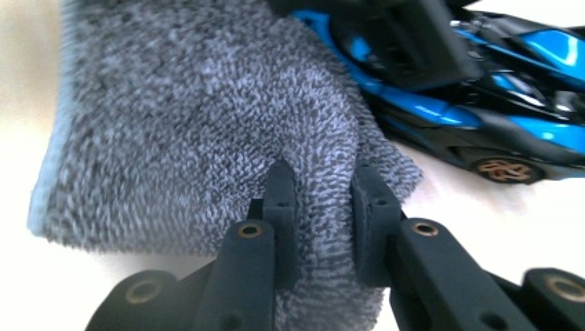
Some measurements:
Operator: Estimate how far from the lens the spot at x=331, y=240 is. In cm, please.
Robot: 8.1
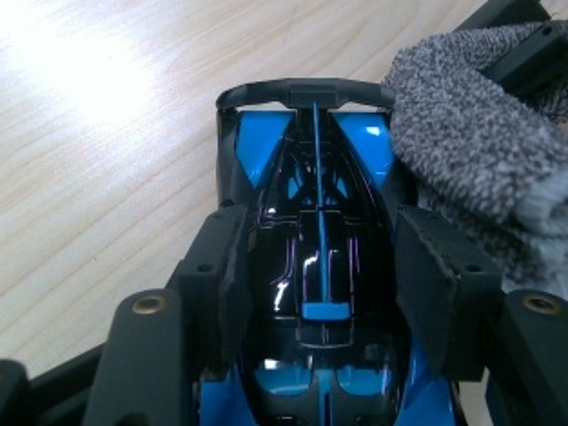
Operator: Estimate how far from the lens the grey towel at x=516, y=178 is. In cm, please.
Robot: 9.7
